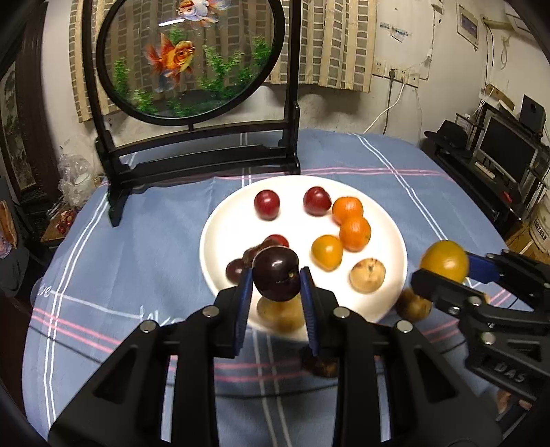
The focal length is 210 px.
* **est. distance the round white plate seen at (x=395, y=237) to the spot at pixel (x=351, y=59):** 83 centimeters.
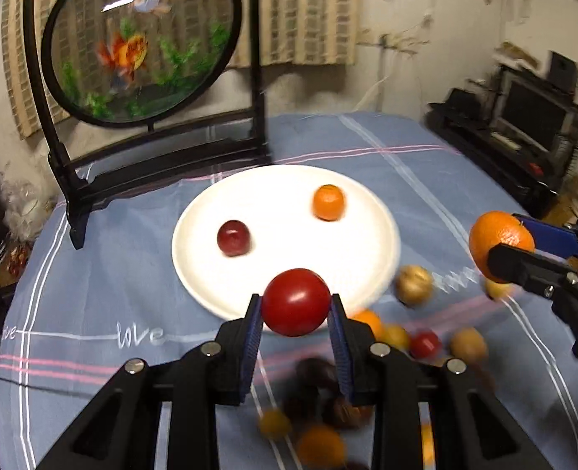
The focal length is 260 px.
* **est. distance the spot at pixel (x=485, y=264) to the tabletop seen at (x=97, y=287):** 38 centimeters.
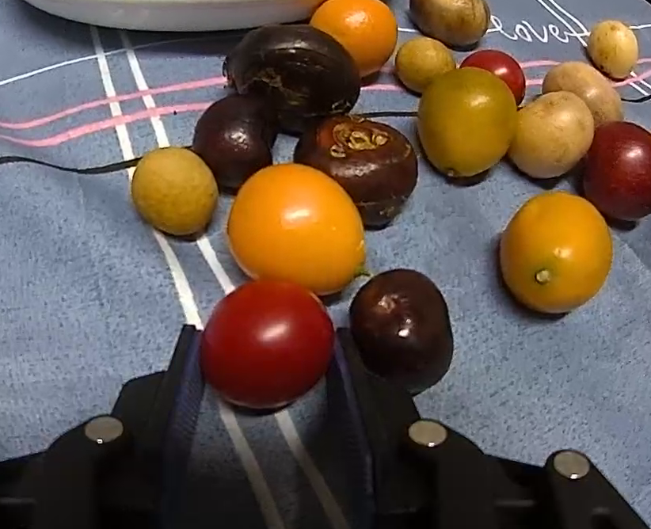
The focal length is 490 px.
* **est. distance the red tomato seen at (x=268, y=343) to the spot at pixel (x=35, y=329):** 7 centimeters.
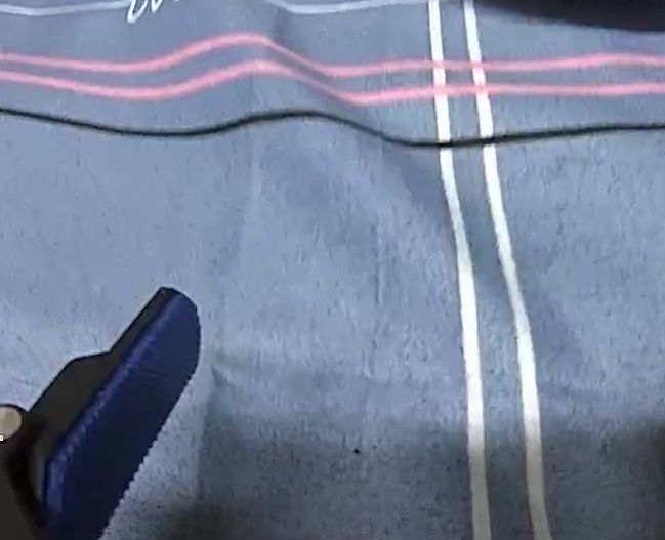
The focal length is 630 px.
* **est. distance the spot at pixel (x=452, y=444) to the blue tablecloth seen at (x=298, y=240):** 7 centimeters.
